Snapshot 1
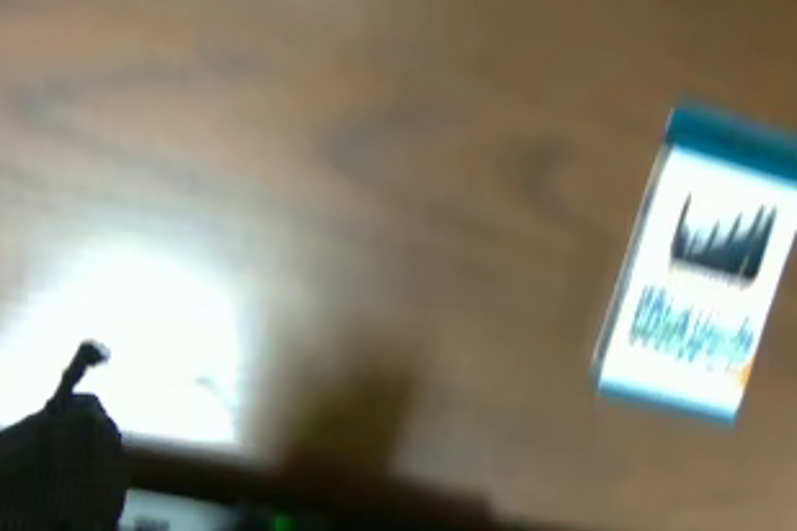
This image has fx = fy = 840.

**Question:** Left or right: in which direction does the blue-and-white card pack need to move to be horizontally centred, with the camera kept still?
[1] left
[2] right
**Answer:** 1

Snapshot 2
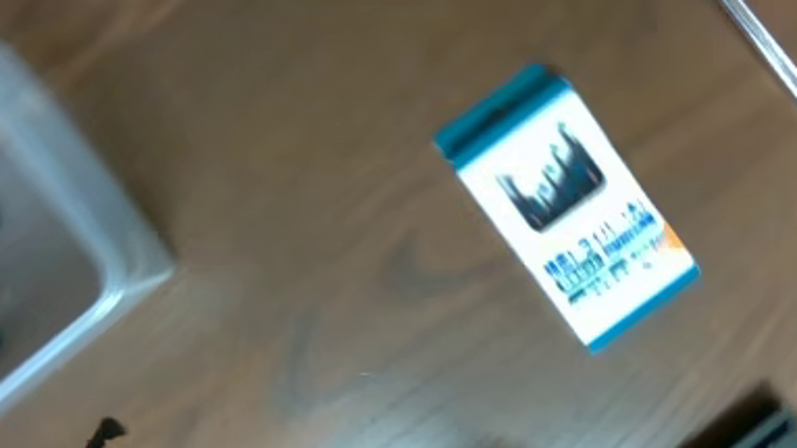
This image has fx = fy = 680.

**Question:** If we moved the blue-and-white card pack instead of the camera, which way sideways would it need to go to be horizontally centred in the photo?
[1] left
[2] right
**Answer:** 1

